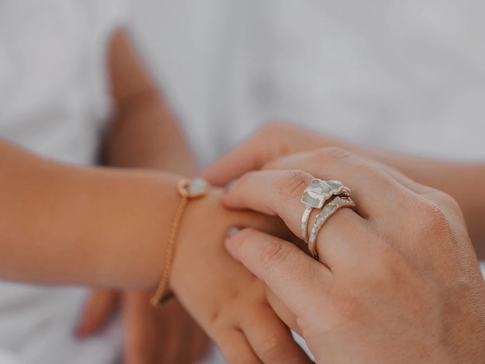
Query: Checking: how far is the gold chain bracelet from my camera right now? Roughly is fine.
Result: 0.28 m
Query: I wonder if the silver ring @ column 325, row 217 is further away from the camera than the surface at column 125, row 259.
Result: no
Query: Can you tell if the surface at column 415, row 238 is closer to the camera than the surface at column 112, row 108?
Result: yes
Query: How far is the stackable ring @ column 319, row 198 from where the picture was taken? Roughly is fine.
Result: 0.23 m
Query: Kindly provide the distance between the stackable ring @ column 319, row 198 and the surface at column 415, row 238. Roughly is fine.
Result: 0.03 m
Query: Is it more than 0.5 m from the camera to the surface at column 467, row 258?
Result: no
